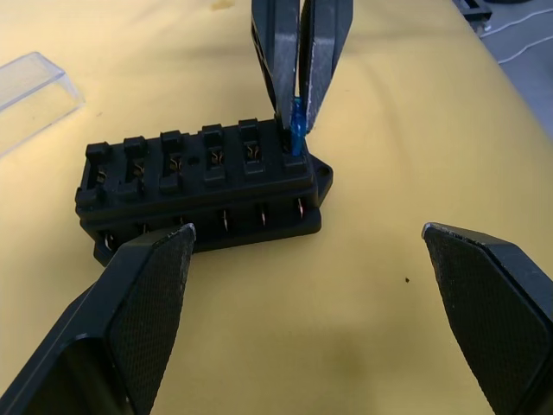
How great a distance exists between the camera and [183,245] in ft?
0.308

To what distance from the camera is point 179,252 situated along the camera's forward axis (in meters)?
0.091

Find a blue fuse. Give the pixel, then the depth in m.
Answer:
(297,130), 0.119 m

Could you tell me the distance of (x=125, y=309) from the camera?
6.0cm

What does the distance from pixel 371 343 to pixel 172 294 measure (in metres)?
0.067

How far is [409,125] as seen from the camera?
172 millimetres

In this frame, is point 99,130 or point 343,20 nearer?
point 343,20

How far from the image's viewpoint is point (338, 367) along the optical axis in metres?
0.110

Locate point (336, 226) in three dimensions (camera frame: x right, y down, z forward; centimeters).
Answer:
(2.6, 0.8, 14.3)

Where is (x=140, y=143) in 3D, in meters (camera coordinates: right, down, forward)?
(-0.054, -0.026, 0.137)

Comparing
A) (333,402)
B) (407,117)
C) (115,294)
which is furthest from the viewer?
(407,117)

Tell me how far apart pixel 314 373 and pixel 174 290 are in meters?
0.056

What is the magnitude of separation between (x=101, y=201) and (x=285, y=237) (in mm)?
72

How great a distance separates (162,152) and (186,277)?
0.063 metres

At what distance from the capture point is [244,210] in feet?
0.430

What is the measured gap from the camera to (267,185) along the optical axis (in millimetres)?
124

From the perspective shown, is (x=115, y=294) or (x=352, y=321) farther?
(x=352, y=321)

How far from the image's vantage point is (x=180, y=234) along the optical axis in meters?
0.090
